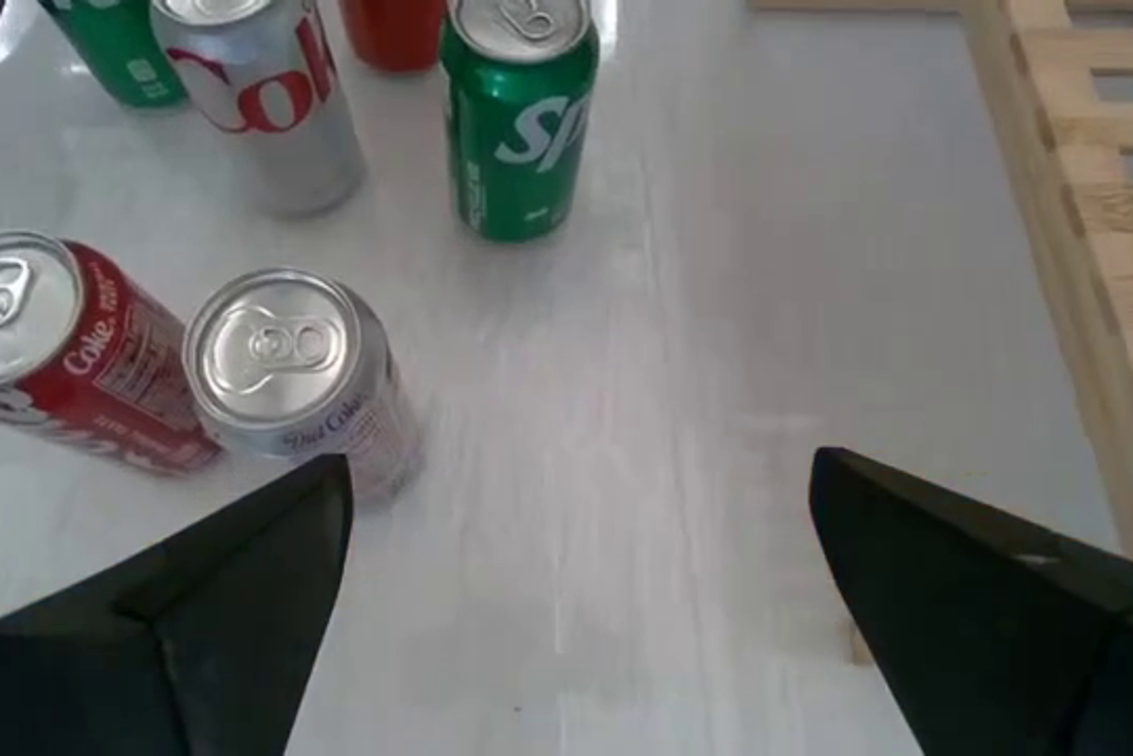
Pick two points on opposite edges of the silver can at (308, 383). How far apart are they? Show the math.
Actual span ≈ 5.6 cm
Opposite edges: (280, 456), (346, 288)
Span in the image = √((346 - 280)² + (456 - 288)²) = 180 px
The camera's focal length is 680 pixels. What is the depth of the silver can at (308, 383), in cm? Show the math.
Distance from the camera = focal length × actual span / span in the image = 680 × 5.6 / 180 = 21.2 cm
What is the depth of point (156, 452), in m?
0.269
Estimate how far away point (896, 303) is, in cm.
35.3
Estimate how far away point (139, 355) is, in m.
0.231
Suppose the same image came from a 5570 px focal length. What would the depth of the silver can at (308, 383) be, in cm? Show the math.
Distance from the camera = focal length × actual span / span in the image = 5570 × 5.6 / 180 = 173.3 cm
